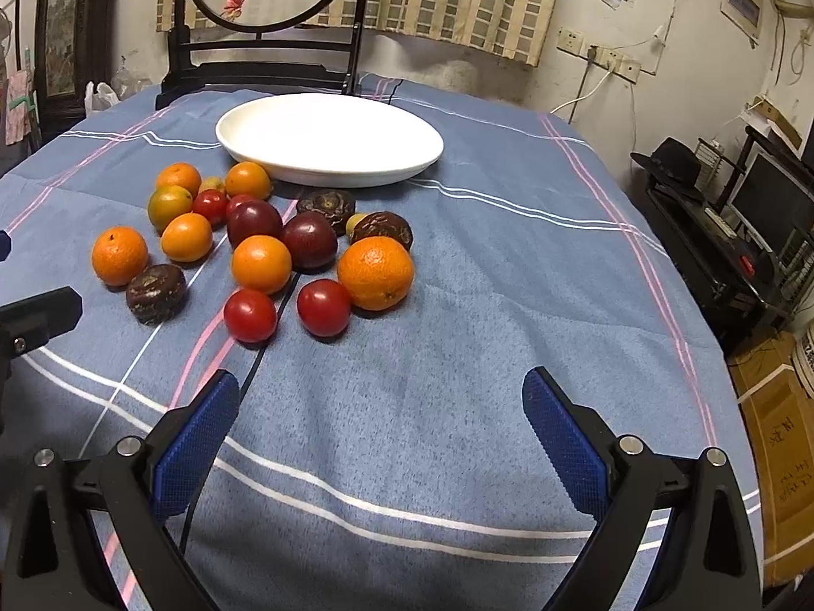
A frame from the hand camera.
Let's figure out how wide the tomato at (324, 307) is. Round it. Tell me briefly.
3 centimetres wide.

The large orange at (375, 271) — how wide is it in reality? Round it. Tell me briefly.
4 centimetres, roughly.

From this vantage point, how far off is the white plate at (315, 139)? Round it. Tell me briefly.
About 39 centimetres.

